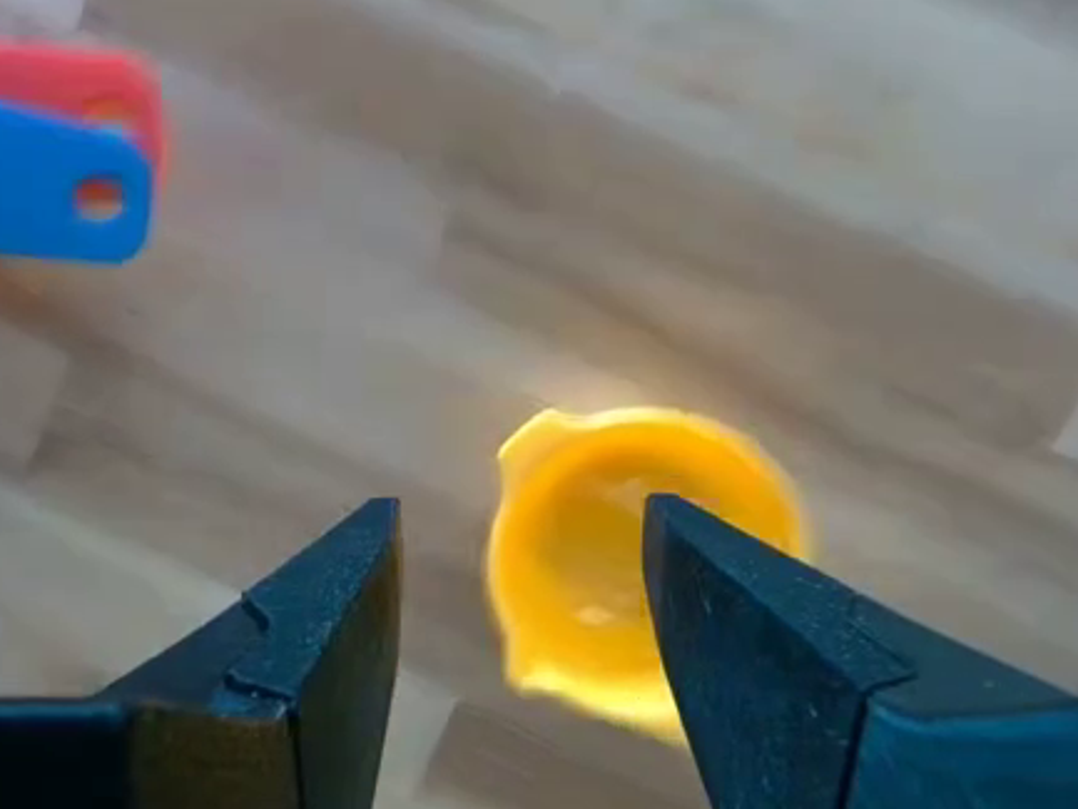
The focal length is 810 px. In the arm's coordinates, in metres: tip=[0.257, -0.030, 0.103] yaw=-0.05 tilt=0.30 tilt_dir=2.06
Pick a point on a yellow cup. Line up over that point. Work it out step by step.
Yellow cup: at (586, 464)
Going straight down, the gripper lands at: (554, 440)
Gap right in the picture ≈ 0.006 m
Gap up in the picture ≈ -0.009 m
Picture right, in the arm's axes = (cos(yaw), sin(yaw)) = (cos(-0.05), sin(-0.05)) = (0.999, -0.050)
Picture up, in the arm's axes = (-sin(yaw), cos(yaw)) = (0.050, 0.999)
Move = gap right · picture right + gap up · picture up = 0.006 · (0.999, -0.050) + (-0.009) · (0.050, 0.999) = (0.006, -0.009) m
Goal = tip + move = (0.257, -0.030) + (0.006, -0.009) = (0.263, -0.039) m
Distance to move = √(0.006² + (-0.009)²) = 0.011 m
Lined up before the move (within 0.02 m)? 0.011 < 0.02, so yes
